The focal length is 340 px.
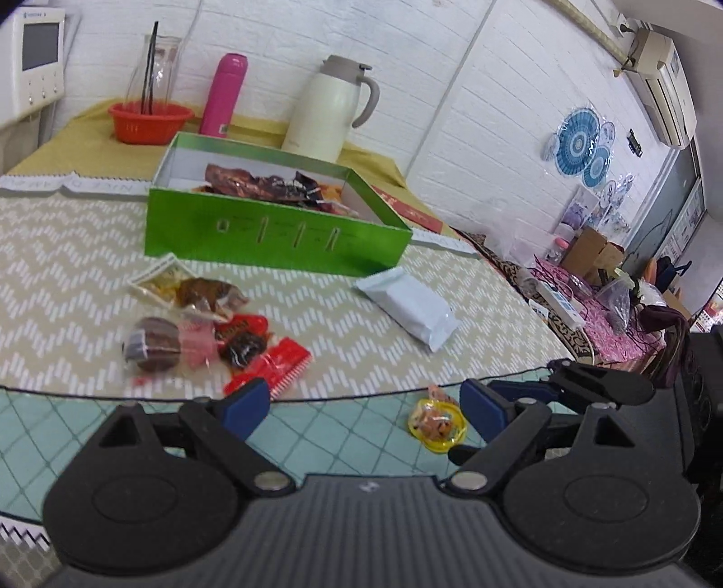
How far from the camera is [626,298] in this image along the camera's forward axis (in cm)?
111.0

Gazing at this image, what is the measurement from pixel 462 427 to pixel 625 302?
1.316m

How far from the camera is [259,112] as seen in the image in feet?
2.181

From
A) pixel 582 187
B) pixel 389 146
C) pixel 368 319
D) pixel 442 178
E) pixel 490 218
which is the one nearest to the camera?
pixel 368 319

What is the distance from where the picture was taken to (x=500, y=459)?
6.4cm

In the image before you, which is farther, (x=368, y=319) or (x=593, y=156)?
(x=593, y=156)

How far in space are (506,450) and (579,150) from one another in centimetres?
150.6

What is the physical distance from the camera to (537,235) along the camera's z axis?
1355 millimetres

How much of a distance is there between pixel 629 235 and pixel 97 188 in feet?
8.399

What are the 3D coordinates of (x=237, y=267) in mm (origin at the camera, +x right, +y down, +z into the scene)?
(-133, -33, 313)

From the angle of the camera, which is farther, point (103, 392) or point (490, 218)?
point (490, 218)

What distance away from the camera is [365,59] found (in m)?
0.665

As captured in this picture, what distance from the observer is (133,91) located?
1.344 ft

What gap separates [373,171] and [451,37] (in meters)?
0.453

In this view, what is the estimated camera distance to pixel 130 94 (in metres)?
0.410

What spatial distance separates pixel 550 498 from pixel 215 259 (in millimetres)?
321

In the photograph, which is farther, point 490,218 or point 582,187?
point 582,187

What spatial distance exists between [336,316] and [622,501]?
0.947 ft

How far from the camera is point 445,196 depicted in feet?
3.410

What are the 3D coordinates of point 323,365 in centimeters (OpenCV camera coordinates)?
(-3.9, 5.1, 26.2)

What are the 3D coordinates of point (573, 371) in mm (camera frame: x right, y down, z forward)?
(160, 56, 229)

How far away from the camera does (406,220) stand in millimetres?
647

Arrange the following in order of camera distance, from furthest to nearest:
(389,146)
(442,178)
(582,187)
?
(582,187) > (442,178) > (389,146)
